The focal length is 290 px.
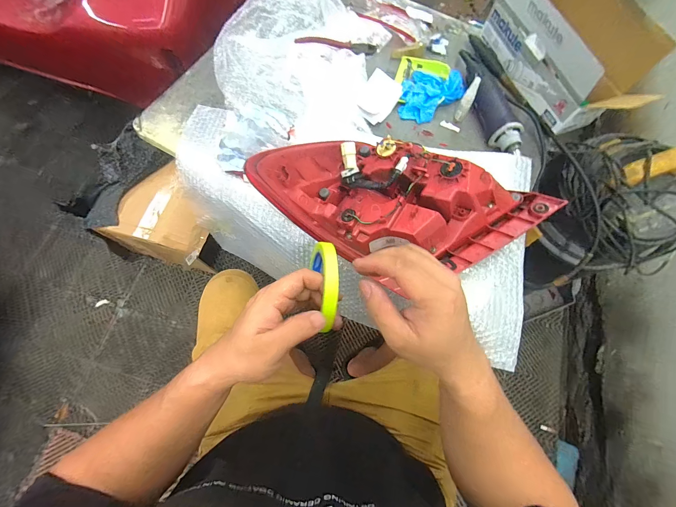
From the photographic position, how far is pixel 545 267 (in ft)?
2.76

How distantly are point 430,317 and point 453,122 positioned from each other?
55.0 centimetres

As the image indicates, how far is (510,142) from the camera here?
1.867 feet

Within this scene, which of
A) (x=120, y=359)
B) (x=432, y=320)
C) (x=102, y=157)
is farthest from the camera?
(x=120, y=359)

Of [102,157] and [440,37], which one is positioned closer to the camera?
[440,37]

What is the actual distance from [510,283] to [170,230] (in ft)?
3.02

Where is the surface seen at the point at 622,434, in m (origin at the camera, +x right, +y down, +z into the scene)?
(0.987, 0.627, 1.008)

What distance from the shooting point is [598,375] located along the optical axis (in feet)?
3.74

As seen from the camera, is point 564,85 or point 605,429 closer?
point 564,85

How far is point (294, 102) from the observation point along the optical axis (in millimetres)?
623

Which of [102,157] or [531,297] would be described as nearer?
[102,157]

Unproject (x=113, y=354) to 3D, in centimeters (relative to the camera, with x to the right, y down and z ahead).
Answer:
(-81.1, 36.5, 105.9)

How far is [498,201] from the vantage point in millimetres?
477

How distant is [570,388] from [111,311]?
1.89m

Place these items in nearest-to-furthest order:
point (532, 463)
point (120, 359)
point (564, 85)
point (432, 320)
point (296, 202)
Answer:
point (432, 320)
point (532, 463)
point (296, 202)
point (564, 85)
point (120, 359)

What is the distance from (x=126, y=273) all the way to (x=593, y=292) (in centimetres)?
190.0

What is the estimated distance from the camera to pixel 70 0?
78.0 centimetres

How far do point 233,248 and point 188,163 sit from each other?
8.28 inches

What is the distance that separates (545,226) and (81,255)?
1.59 metres

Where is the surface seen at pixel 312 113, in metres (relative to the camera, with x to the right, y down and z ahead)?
(-0.054, -0.296, 0.617)

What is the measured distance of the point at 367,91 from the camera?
0.63 m

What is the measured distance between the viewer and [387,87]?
634mm

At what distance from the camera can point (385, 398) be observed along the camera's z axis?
0.52m
